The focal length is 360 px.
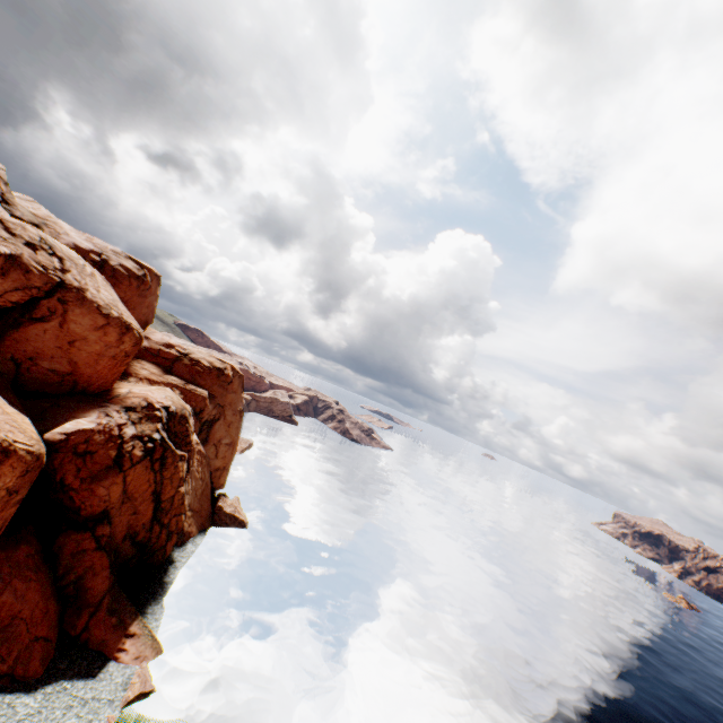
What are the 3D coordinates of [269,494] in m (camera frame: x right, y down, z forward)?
(-16.49, 23.78, 64.75)

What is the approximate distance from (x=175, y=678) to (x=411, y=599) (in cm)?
3244

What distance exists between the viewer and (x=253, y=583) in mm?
40031

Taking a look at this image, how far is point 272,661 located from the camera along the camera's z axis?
31281 millimetres

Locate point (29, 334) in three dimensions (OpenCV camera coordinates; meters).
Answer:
(-27.26, -2.18, 29.72)

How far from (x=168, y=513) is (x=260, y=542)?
1632cm

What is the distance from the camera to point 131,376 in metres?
44.9

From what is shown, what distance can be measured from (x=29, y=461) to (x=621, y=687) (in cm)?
7310

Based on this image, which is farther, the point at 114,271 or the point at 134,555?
the point at 114,271

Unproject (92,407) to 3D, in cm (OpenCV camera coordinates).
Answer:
(-2342, 398, 3142)

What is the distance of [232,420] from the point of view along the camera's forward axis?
194 feet

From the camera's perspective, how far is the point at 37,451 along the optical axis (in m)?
23.6

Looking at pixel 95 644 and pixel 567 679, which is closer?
pixel 95 644

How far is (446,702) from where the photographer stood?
3456cm

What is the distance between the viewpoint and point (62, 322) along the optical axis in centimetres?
3103

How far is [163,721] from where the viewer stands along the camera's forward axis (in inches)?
928

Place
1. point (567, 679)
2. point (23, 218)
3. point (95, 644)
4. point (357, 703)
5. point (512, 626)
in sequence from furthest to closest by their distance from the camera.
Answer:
1. point (512, 626)
2. point (567, 679)
3. point (23, 218)
4. point (357, 703)
5. point (95, 644)

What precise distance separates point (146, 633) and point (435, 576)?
1765 inches

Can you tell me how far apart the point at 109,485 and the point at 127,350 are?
13.2 m

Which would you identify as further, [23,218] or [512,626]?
[512,626]

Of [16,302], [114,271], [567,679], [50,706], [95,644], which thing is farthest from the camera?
[567,679]

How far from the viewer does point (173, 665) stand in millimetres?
27391

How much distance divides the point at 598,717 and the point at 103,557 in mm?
54923
